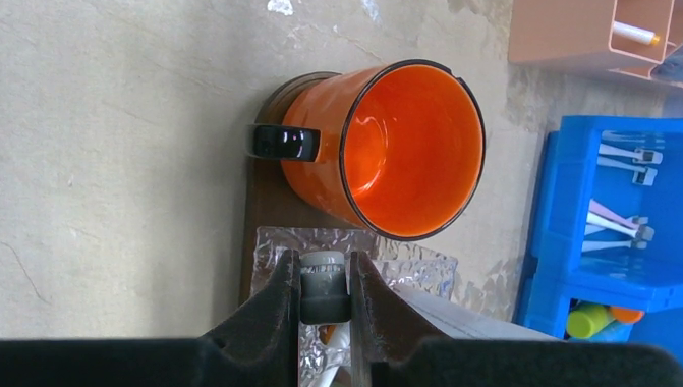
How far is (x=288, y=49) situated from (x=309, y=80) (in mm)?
37

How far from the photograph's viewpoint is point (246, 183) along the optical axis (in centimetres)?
29.0

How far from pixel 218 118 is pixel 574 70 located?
0.34 metres

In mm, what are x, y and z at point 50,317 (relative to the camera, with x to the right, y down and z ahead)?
(-164, 70, 240)

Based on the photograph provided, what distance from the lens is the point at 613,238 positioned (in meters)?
0.52

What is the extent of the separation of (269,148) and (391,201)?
99 mm

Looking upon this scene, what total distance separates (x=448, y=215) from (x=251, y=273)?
0.13 m

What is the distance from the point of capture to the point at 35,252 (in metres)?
0.23

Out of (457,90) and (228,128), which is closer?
(457,90)

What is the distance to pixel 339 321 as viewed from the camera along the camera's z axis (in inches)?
4.79

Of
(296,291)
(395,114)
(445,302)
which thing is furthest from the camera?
(395,114)

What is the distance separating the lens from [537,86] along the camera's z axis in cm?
42.8

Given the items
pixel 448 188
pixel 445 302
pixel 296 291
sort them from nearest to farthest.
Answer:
pixel 296 291 → pixel 445 302 → pixel 448 188

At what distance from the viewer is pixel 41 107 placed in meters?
0.23

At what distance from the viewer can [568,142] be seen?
41.1 centimetres

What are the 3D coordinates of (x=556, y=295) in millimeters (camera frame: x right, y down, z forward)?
(199, 95, 409)

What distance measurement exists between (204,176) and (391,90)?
126mm

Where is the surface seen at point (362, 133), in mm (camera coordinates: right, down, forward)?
(13, -38, 289)

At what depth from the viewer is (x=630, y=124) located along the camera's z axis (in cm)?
37.9

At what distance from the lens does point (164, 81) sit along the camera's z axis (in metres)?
0.26

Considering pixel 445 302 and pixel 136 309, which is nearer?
pixel 445 302

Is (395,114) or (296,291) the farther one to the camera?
(395,114)

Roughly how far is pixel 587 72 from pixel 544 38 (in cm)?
9.3
